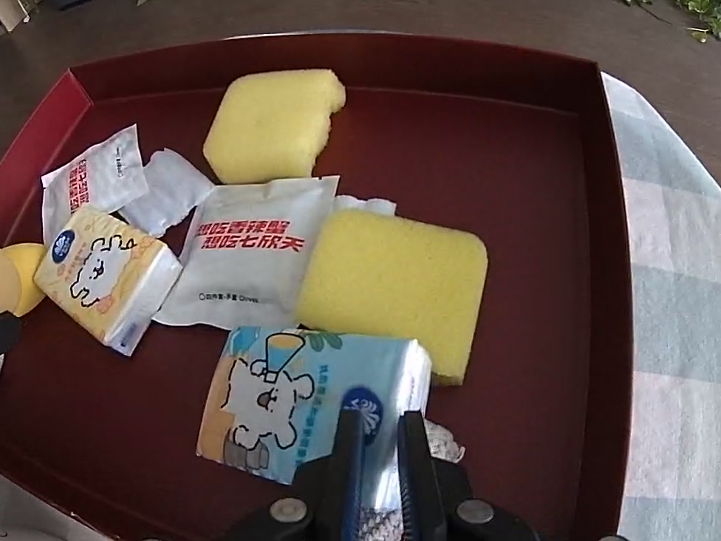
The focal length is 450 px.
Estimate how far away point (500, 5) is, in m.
1.004
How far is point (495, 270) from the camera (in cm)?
19.0
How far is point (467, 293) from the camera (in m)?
0.159
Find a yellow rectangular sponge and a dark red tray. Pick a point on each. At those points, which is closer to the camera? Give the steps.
Yellow rectangular sponge: at (386, 276), depth ~ 16.3 cm
Dark red tray: at (493, 143), depth ~ 21.7 cm
Comparison: 16.3 < 21.7
Closer to the camera: yellow rectangular sponge
